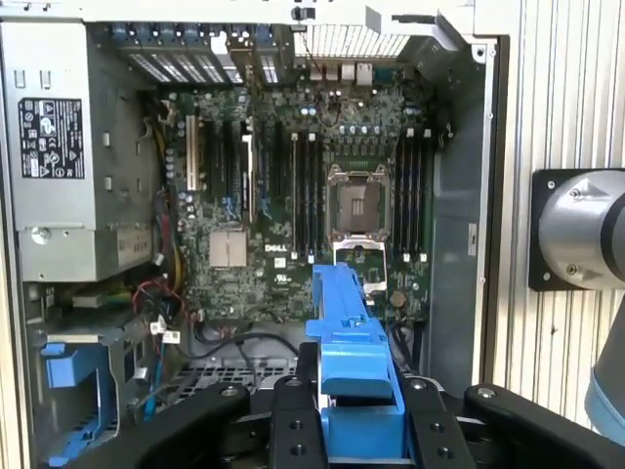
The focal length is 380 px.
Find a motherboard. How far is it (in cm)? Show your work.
Pixel: (294, 178)
Edges: (176, 212), (431, 193)
Size in the image = √((431 − 176)² + (212 − 193)²) = 256 px
Real size ≈ 31.2 cm
Depth = focal length × real size ÷ size in the image = 380 × 31.2 ÷ 256 = 46.3 cm
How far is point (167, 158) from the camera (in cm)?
44.9
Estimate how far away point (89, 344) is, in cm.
36.5
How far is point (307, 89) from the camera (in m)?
0.45
